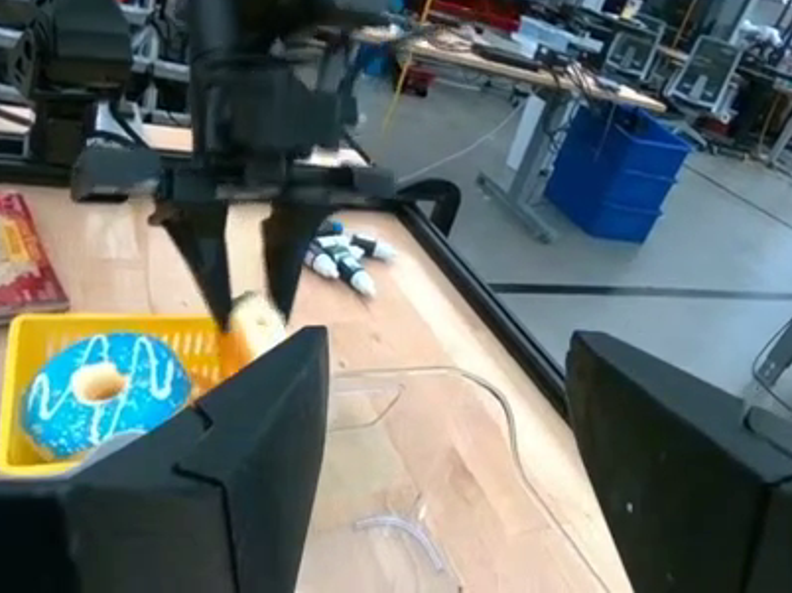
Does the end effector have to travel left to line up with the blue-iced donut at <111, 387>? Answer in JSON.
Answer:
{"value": true}
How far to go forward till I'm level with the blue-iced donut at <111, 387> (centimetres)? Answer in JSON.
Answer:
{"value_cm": 18.7}
